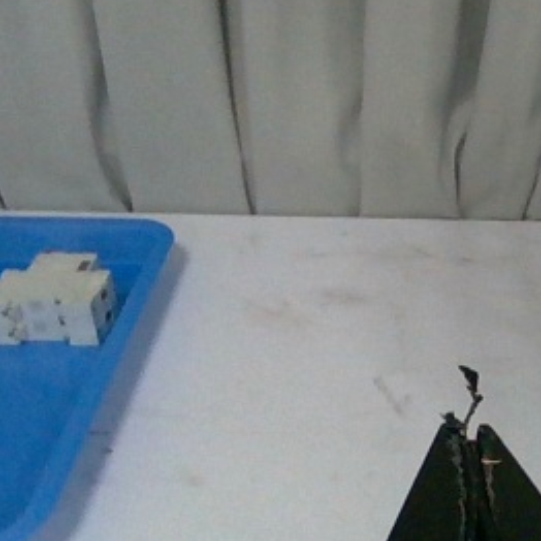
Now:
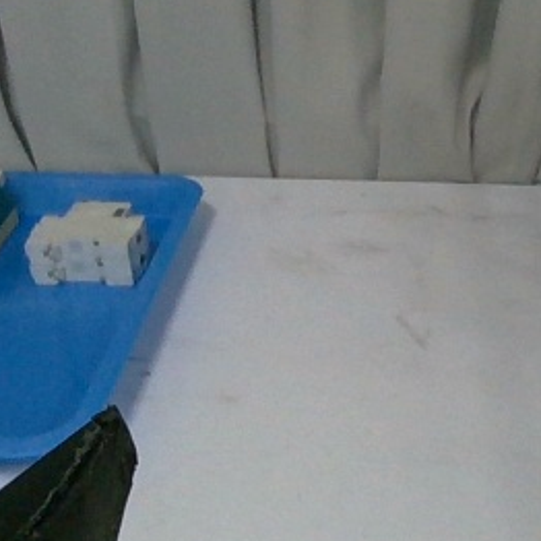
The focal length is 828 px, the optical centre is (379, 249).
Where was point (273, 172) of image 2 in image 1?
[251, 209]
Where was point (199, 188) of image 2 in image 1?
[170, 234]
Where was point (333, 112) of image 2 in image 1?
[311, 149]
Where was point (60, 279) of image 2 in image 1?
[22, 339]
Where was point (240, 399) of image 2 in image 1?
[205, 481]
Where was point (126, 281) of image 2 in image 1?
[91, 341]
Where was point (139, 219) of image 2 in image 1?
[104, 274]
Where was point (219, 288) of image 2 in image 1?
[189, 347]
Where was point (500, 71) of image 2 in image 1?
[486, 106]
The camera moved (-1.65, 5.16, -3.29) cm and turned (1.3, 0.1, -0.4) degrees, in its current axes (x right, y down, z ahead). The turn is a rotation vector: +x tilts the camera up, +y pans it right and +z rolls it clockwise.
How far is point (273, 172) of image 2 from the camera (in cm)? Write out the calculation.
Same point in image 1: (251, 209)
Lens distortion: small
Corrected for the turn = (251, 209) rotated by (-1.3, -0.1, 0.4) degrees = (250, 227)
Parallax in y = 227 - 172 = 55 px
Pixels from centre = 227 - 249 = -22 px
Depth = (focal length * move down - pixels from centre * move ahead) / parallax = (828 * 5.16 - (-22) * (-3.29)) / 55 = (4272.48 - 72.38) / 55 = 4200.1 / 55 = 76.4 cm
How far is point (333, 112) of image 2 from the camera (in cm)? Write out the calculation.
Same point in image 1: (311, 149)
Lens distortion: small
Corrected for the turn = (311, 149) rotated by (-1.3, -0.1, 0.4) degrees = (310, 168)
Parallax in y = 168 - 112 = 56 px
Pixels from centre = 168 - 249 = -81 px
Depth = (focal length * move down - pixels from centre * move ahead) / parallax = (828 * 5.16 - (-81) * (-3.29)) / 56 = (4272.48 - 266.49) / 56 = 4005.99 / 56 = 71.5 cm
